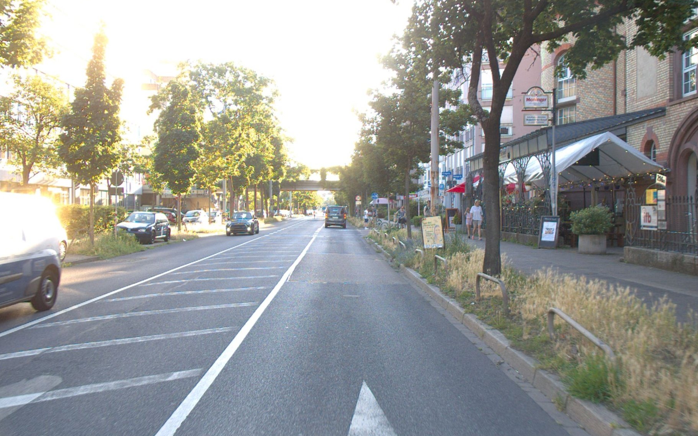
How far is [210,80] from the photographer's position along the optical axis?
54.1m

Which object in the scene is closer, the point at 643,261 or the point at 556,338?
the point at 556,338

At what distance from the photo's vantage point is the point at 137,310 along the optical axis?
370 inches

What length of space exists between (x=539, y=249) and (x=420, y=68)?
8002 mm

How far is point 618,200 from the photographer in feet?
85.4

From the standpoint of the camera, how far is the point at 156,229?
2936 centimetres

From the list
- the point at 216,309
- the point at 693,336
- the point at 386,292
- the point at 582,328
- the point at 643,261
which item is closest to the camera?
the point at 693,336

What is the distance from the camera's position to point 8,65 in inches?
563

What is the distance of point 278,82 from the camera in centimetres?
5235

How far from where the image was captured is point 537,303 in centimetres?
808

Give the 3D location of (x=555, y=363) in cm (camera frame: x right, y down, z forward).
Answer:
(190, 129, 569)

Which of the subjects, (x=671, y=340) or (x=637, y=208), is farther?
(x=637, y=208)

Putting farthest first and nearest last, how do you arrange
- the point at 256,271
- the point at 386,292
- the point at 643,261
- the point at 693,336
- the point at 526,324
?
the point at 256,271 → the point at 643,261 → the point at 386,292 → the point at 526,324 → the point at 693,336

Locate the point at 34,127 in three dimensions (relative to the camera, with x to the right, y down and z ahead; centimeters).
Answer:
(-2132, -584, 4203)

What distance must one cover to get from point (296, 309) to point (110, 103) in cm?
1666

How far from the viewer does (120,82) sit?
79.1ft

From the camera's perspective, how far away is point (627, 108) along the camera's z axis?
22.7m

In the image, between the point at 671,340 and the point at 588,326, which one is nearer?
the point at 671,340

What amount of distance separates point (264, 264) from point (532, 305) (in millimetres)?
10540

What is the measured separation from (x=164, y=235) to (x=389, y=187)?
1156 cm

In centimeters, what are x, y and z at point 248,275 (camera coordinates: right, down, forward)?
(-239, 129, 1469)

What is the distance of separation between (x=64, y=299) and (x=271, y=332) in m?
4.35

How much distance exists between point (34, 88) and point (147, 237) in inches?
713
